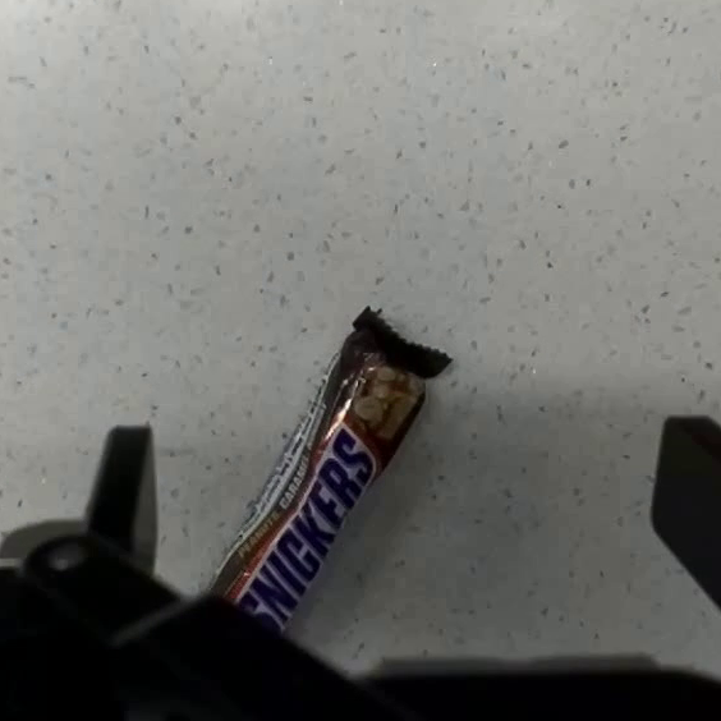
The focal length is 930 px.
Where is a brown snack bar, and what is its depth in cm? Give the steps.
Position in the image: (317, 504)
Endpoints: (285, 447), (362, 494)
Size in pixels = √((362 - 285)² + (494 - 447)²) = 90 px
Physical size ≈ 3.1 cm
Distance = focal length · physical size / size in pixels = 930 · 3.1 / 90 = 32.0 cm
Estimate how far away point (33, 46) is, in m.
0.29
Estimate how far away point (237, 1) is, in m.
0.29
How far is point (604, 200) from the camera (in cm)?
31.2
